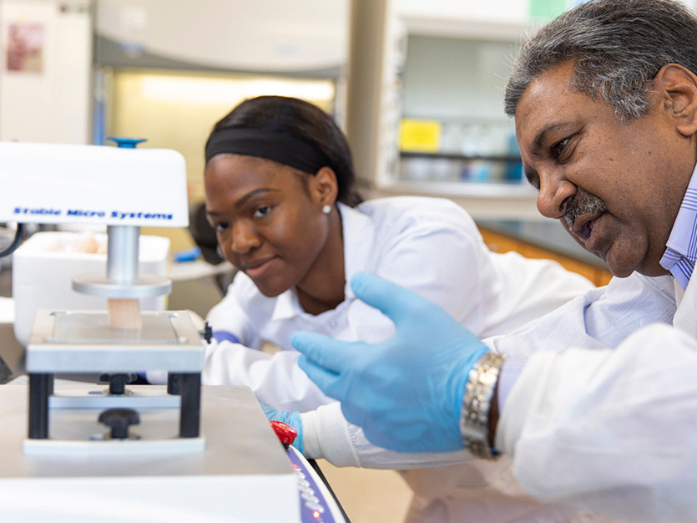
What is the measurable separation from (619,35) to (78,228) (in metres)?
1.90

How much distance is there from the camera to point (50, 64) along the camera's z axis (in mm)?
3729

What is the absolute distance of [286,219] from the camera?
5.19 feet

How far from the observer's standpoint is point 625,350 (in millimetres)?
646

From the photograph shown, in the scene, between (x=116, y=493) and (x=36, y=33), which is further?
(x=36, y=33)

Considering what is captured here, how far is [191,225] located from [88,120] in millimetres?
1446

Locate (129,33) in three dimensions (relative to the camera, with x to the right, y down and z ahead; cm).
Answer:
(-102, -106, 382)

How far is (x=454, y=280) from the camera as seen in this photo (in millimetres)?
1553

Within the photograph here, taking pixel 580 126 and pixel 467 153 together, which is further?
pixel 467 153

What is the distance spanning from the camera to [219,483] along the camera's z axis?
652 millimetres

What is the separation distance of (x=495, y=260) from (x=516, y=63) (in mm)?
732

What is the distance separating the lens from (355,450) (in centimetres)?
109

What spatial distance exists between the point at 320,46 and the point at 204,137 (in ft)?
2.41

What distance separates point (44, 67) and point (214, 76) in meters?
0.77

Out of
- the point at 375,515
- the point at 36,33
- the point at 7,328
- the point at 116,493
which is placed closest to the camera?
the point at 116,493

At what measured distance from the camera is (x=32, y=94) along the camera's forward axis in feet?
12.3

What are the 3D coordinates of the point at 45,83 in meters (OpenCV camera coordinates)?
(-1.38, -0.81, 3.75)

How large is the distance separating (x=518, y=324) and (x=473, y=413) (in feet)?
3.53

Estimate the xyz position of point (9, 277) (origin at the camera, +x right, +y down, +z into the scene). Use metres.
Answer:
(-0.92, 0.04, 2.25)

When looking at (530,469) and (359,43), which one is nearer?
(530,469)

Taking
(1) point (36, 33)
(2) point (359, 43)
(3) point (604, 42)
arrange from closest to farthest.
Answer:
(3) point (604, 42) → (1) point (36, 33) → (2) point (359, 43)

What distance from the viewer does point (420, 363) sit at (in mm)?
733

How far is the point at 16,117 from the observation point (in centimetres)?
377
